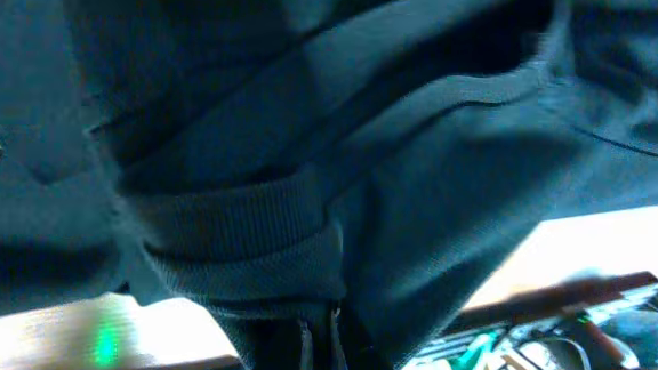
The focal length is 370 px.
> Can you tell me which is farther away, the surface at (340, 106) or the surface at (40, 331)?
the surface at (40, 331)
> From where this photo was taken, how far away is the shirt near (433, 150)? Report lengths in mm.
215 mm
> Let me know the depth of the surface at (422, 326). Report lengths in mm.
217 mm
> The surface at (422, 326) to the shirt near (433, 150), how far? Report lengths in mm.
103 mm
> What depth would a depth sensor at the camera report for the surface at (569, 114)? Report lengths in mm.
241 mm
